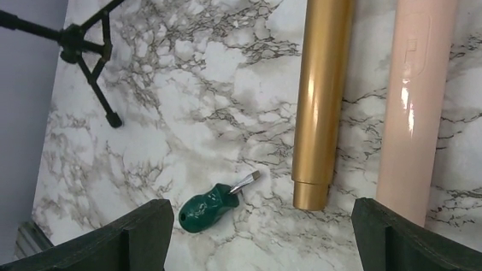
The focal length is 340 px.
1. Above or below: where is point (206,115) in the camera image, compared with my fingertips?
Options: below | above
above
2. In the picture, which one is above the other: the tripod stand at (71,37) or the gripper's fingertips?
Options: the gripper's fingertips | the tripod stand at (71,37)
the tripod stand at (71,37)
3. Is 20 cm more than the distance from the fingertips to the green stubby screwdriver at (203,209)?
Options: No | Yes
Yes
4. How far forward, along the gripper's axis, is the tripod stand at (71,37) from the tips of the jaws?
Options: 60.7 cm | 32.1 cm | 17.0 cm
32.1 cm
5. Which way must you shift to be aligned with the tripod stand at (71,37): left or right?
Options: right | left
left
